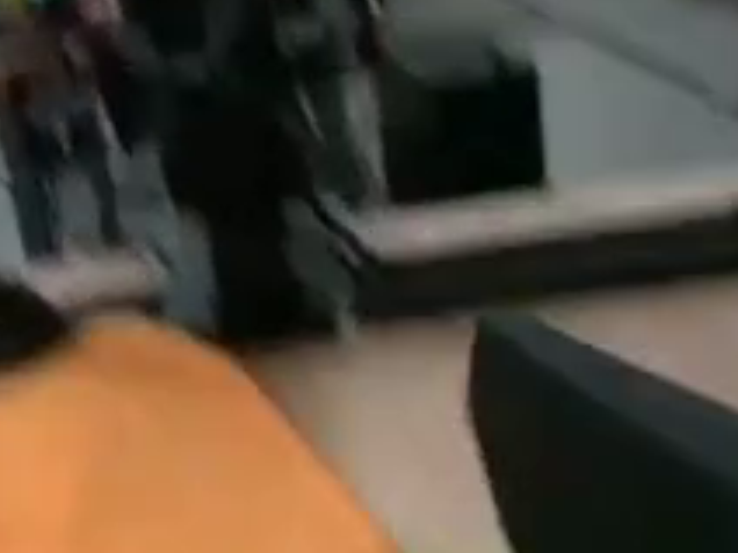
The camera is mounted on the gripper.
### Please compute the straight-line distance between the surface at (290, 231) and the surface at (175, 1). (Unit: mm)
229 mm

### What is the distance between the camera and the surface at (175, 1) (mm)?
564 mm

### Figure out the depth difference between the surface at (610, 147) and the closer surface at (332, 259)
(Unit: mm)
2531 mm

